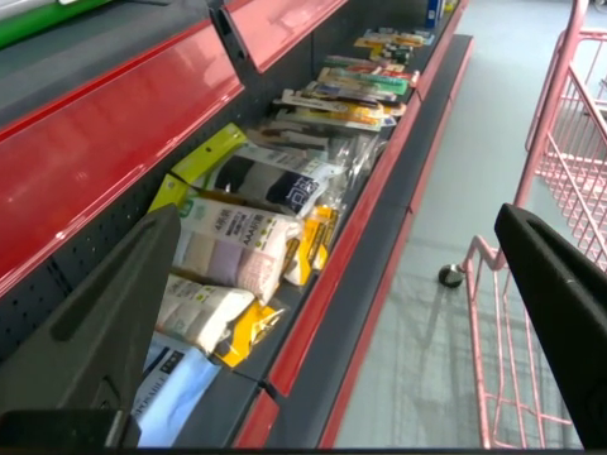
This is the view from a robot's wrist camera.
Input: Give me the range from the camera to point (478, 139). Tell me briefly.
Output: The camera is 1765 mm from point (478, 139).
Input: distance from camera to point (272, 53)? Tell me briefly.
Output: Maybe 248 mm.
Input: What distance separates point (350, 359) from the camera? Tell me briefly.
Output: Maybe 941 mm.
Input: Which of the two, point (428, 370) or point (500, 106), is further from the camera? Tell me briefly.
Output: Point (500, 106) is the farther one.
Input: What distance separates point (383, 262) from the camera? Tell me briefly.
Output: Roughly 1128 mm from the viewpoint.
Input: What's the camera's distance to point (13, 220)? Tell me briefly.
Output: Looks like 140 mm.
